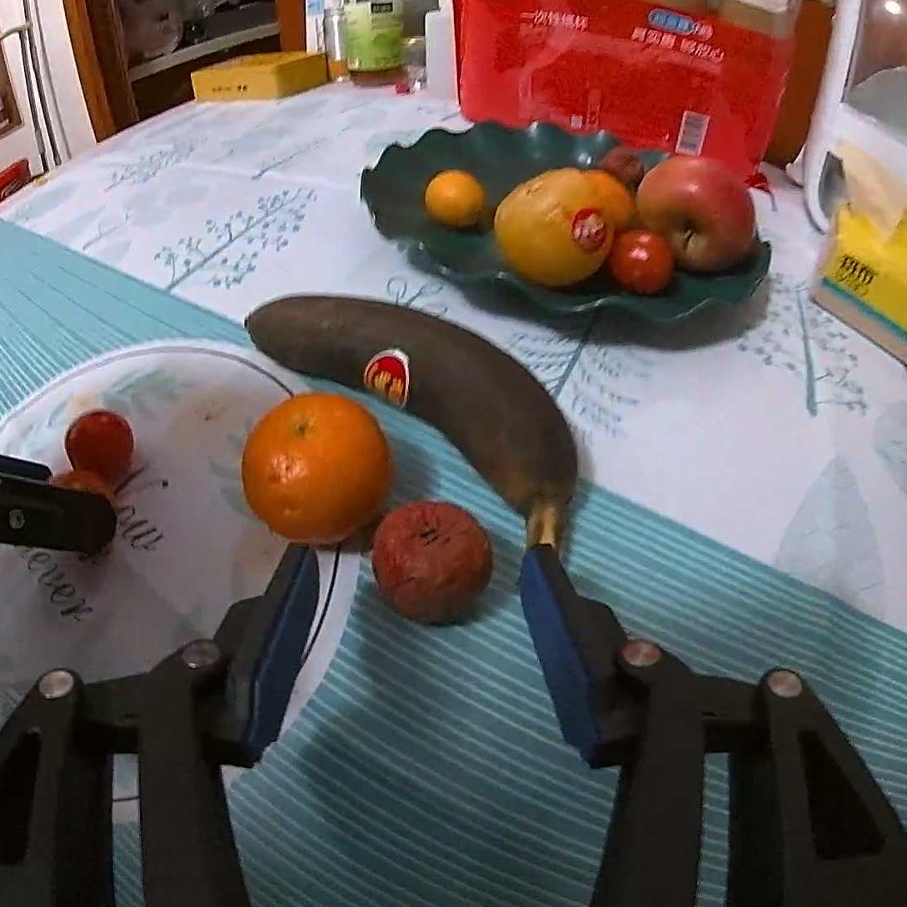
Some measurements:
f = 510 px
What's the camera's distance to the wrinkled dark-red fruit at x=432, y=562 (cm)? Approx. 12.2 centimetres
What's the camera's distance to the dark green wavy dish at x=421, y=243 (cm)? Approx. 21.9 centimetres
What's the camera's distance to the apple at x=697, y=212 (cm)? Approx. 20.5 centimetres
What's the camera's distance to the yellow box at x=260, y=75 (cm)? Approx. 50.8 centimetres
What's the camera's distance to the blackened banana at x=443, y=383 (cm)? Approx. 16.2 centimetres
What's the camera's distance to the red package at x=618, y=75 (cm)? Approx. 31.5 centimetres
